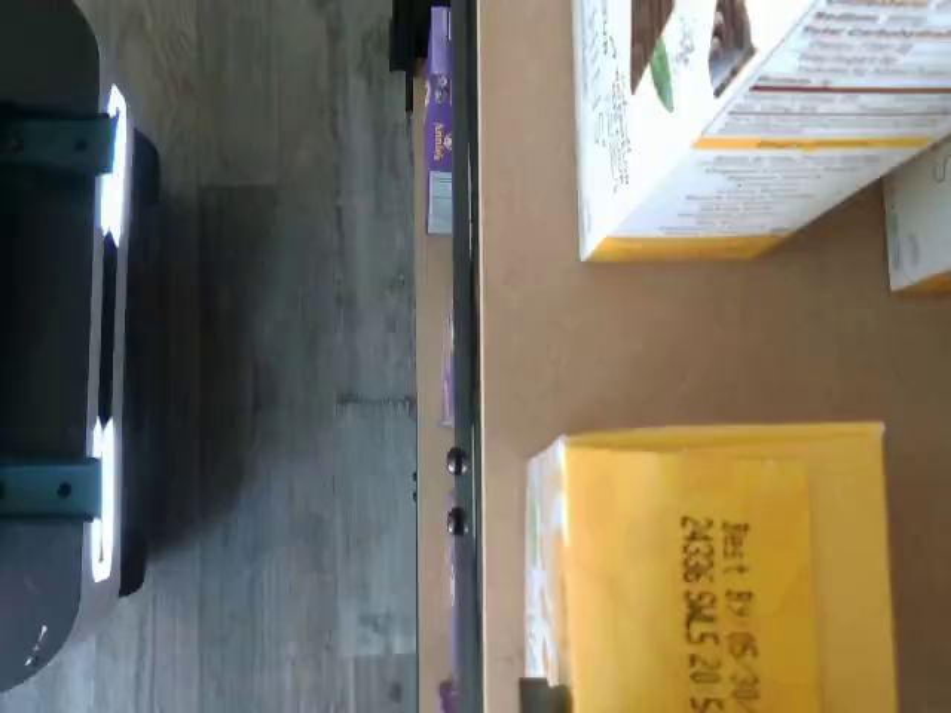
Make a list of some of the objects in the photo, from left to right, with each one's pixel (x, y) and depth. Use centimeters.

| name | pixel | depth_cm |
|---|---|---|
| purple box | [439, 137] | 73.0 |
| white food box | [706, 128] | 16.2 |
| white food box | [917, 195] | 25.3 |

